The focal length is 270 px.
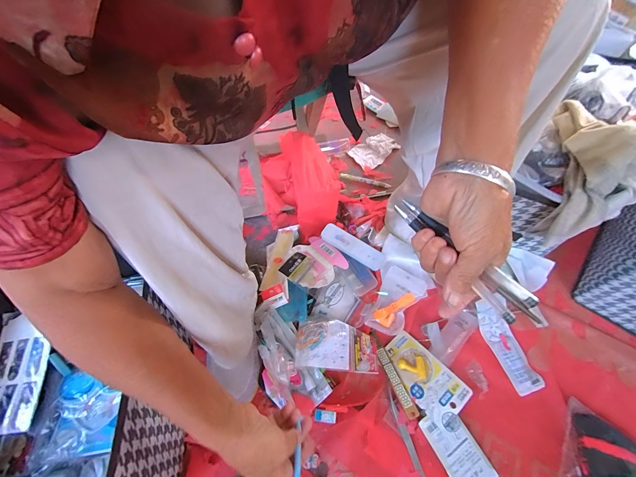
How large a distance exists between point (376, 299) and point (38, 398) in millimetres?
574

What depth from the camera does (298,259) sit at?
0.551 metres

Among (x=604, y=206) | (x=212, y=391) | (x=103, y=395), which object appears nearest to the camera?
(x=212, y=391)

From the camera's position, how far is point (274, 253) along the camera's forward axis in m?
0.572

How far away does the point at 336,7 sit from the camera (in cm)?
17.9

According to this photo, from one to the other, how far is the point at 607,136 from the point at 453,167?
0.322 metres

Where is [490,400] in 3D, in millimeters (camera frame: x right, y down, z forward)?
(286, 269, 445)

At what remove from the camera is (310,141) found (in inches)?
24.37

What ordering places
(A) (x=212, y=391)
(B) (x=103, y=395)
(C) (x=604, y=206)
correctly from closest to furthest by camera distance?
(A) (x=212, y=391) → (C) (x=604, y=206) → (B) (x=103, y=395)

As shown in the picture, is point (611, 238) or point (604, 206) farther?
point (611, 238)

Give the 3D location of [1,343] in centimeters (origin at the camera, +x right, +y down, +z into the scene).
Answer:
(-52.7, 17.4, 44.7)

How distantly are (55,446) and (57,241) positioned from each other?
16.98 inches

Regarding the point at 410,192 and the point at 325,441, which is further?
the point at 410,192

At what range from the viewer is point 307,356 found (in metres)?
0.449

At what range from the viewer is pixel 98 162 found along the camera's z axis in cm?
16.0

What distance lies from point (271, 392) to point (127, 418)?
0.651ft

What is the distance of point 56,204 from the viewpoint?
0.511ft

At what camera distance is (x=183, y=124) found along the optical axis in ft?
0.531

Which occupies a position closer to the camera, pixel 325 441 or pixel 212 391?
pixel 212 391

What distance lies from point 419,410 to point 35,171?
52.1 centimetres

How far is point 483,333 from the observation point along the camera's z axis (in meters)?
0.504

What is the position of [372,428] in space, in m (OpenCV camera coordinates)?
(0.086, 0.301, 0.425)

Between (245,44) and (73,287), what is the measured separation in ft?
0.772
